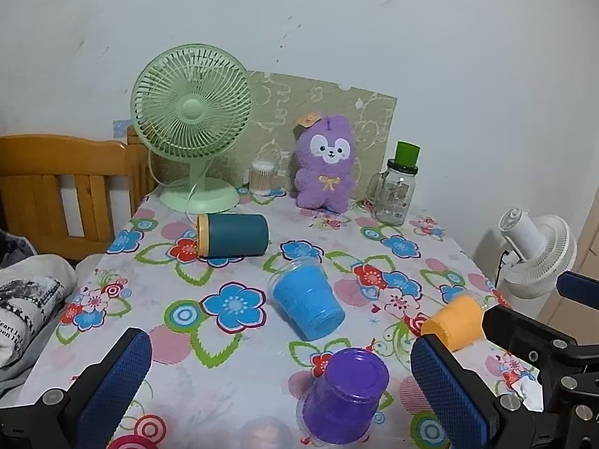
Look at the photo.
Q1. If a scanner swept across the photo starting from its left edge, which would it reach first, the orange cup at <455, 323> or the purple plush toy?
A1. the purple plush toy

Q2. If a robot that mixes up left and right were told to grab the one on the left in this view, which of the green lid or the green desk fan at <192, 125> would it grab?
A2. the green lid

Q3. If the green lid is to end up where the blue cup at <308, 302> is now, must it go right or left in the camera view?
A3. left

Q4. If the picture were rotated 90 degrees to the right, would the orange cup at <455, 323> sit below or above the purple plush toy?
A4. below

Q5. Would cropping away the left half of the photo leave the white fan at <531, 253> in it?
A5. yes

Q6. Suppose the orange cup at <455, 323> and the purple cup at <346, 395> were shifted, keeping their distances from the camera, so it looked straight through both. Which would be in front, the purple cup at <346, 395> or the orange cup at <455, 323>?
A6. the purple cup

